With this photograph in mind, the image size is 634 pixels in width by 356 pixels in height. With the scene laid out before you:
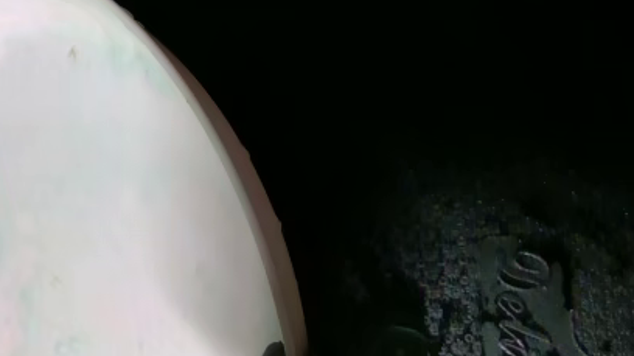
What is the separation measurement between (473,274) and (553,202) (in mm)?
33

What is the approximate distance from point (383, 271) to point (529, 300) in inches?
1.84

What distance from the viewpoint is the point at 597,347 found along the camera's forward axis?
6.13 inches

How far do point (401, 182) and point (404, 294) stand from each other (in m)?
0.038

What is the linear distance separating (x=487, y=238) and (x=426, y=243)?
1.9 centimetres

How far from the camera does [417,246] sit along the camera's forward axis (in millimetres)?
170

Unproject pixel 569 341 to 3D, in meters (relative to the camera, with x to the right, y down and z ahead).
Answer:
(0.078, 0.051, 0.158)

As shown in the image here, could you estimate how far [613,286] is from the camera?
0.508ft

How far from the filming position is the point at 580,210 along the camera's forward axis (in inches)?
6.20

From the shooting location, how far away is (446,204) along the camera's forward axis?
0.168 meters

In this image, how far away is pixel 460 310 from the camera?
167mm

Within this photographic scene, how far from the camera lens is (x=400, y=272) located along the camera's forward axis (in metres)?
0.172

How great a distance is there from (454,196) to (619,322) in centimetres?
6.1

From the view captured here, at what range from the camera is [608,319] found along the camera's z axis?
0.155 m

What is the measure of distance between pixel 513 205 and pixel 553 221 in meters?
0.013

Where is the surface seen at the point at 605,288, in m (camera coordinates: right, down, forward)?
(0.087, 0.034, 0.155)

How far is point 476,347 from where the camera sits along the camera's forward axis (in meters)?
0.165

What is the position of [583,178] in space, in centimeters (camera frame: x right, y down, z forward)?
(8.1, 0.0, 15.7)
